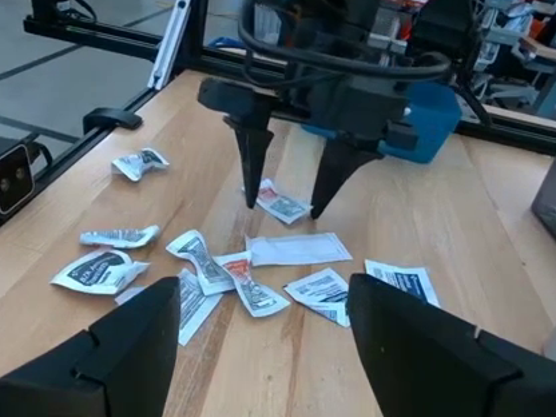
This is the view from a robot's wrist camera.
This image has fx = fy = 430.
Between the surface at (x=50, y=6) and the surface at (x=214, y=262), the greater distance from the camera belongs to the surface at (x=50, y=6).
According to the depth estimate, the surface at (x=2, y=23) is 122.3 in from the camera.
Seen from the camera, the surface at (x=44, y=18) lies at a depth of 25.7 in.
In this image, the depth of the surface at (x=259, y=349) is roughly 10.6 in.
